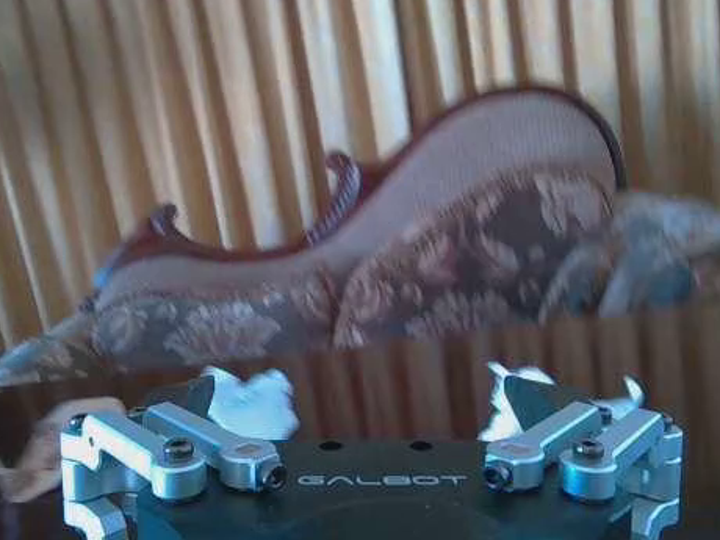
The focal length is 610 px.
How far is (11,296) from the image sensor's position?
8.462 feet

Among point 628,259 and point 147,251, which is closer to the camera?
point 628,259

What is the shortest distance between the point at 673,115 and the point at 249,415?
2.287 metres

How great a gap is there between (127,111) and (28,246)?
0.730 m

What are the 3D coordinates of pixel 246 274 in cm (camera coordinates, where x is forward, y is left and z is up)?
(184.3, 34.3, -1.4)

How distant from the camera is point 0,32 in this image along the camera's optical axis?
2.299 meters

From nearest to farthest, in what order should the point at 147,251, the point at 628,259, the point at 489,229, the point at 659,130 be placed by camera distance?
the point at 628,259, the point at 489,229, the point at 147,251, the point at 659,130

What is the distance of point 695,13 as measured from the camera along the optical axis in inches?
86.47

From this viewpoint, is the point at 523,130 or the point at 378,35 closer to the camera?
the point at 523,130

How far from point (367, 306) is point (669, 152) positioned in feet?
4.748

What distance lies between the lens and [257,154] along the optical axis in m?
2.369

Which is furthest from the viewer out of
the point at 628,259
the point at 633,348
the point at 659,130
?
the point at 659,130

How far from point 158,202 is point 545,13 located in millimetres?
1639

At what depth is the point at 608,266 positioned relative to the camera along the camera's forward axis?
127.0cm

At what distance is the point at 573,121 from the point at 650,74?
2.498ft

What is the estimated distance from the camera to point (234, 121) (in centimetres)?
234.6

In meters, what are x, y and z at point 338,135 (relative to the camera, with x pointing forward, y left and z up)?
(2.332, 0.081, 0.516)

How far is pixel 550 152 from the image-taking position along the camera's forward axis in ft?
5.571

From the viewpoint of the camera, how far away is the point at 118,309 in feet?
5.547

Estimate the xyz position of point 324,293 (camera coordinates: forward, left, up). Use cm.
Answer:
(169.6, 9.8, -6.4)

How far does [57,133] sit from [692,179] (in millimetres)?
2474

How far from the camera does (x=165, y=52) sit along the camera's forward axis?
2.292 m
